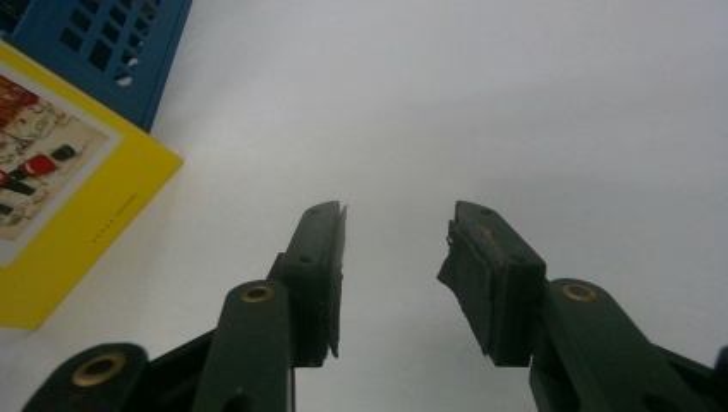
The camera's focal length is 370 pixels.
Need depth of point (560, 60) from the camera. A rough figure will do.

18 cm.

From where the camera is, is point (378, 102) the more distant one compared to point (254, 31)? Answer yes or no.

No.

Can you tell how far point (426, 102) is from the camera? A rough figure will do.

20 cm.

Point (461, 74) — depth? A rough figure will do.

20 cm.

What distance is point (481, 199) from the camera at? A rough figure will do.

17 cm.

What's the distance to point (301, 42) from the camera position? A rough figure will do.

26 cm.

